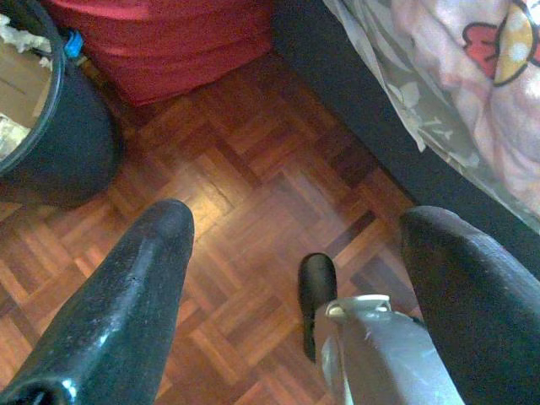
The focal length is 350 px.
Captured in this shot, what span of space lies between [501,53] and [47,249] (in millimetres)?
760

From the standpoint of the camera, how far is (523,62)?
0.957ft

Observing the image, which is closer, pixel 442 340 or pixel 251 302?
pixel 442 340

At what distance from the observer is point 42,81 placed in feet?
1.662

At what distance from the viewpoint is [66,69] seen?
0.413 metres

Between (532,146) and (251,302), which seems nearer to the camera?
(532,146)

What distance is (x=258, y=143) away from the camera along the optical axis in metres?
0.702

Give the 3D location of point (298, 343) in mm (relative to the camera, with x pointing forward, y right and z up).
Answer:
(638, 54, -269)

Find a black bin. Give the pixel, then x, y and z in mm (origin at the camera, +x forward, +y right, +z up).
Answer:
[51,126], at (402, -257, 88)

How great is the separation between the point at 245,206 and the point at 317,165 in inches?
6.64

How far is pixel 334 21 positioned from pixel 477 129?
0.825ft

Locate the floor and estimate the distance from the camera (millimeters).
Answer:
[252, 168], 694 millimeters

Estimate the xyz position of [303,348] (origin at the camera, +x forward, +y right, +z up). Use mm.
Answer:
(637, 63, -277)

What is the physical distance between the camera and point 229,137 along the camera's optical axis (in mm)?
704

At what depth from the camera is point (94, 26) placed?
476mm

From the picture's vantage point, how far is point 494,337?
62 mm

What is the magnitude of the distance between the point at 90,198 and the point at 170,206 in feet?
2.150

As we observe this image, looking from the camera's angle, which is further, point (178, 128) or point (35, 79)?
point (178, 128)

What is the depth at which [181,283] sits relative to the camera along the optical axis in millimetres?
88
